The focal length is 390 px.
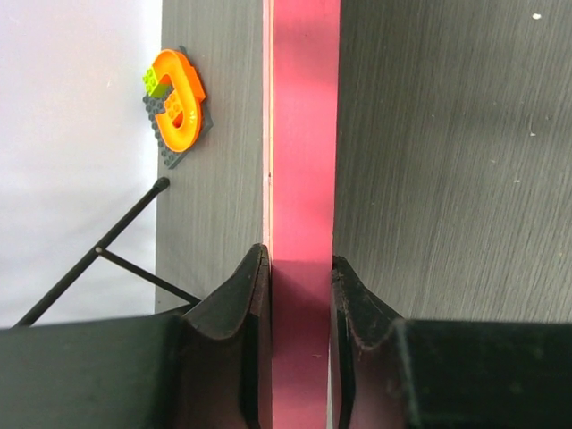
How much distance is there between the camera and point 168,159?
1.965 ft

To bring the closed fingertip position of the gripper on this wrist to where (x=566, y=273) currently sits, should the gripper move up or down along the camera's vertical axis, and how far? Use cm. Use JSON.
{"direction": "down", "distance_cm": 2.4}

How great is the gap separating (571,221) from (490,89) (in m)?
0.11

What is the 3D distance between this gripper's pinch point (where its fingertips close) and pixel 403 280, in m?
0.23

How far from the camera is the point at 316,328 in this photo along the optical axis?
0.399 ft

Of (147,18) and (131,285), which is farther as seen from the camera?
(131,285)

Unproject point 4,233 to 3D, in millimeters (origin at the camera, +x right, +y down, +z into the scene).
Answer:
(-384, 27, 556)

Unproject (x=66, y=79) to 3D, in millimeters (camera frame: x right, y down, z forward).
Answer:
(-301, -185, 553)

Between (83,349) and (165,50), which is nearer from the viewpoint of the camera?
(83,349)

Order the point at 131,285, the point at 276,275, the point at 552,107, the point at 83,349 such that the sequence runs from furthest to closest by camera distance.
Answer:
the point at 131,285 > the point at 552,107 > the point at 276,275 > the point at 83,349

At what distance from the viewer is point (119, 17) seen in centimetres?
57.4

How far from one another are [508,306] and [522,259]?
0.04m

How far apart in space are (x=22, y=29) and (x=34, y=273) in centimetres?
33.2

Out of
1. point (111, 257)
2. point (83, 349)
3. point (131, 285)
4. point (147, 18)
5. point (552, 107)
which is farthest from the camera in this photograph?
point (131, 285)

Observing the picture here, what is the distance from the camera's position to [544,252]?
26.7 centimetres

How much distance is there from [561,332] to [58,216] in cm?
66.8

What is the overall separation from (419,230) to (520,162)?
9.9 cm

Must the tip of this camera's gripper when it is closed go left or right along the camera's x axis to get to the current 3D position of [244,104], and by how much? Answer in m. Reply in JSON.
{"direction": "left", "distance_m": 0.058}

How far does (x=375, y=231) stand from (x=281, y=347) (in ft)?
0.86

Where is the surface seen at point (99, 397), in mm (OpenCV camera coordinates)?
(-17, 17, 37)

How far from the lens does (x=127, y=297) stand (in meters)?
0.70

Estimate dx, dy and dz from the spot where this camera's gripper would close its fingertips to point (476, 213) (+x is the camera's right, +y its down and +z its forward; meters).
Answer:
(0.145, -0.020, 0.149)

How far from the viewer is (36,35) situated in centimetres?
51.8

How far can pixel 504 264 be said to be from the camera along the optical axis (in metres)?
0.29

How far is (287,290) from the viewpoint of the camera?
0.12 m

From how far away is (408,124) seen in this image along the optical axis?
1.082ft
